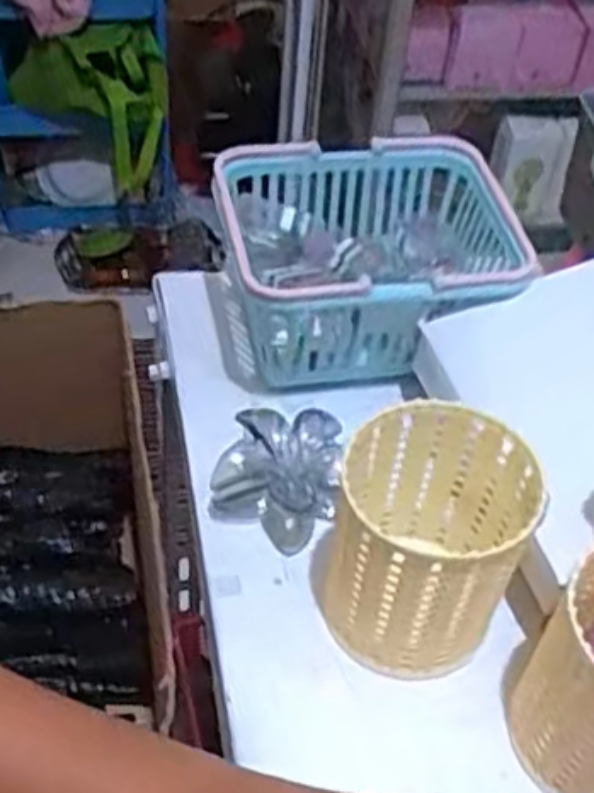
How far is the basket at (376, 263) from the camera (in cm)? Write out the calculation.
Endpoints: (220, 270), (540, 270)
True size: about 18.3 cm
Size in pixels = 540 - 220 = 320 px
Focal length: about 970 px
Depth = focal length * true size / size in pixels = 970 * 18.3 / 320 = 55.5 cm
